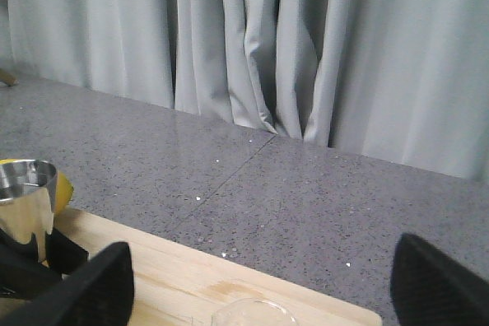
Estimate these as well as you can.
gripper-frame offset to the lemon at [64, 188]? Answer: 18.1 centimetres to the left, then 8.6 centimetres down, then 24.1 centimetres forward
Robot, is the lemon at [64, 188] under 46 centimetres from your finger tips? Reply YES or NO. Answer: YES
